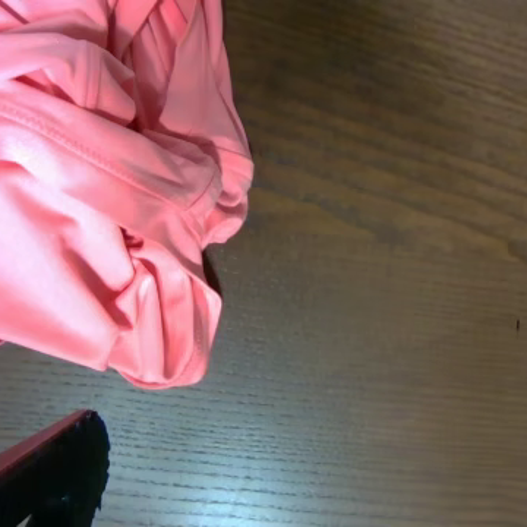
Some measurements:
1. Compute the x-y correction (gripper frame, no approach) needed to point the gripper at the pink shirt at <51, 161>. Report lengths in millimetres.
Left: 100 millimetres / up: 29 millimetres.
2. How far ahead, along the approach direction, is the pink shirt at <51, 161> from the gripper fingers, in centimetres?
10.2 centimetres.
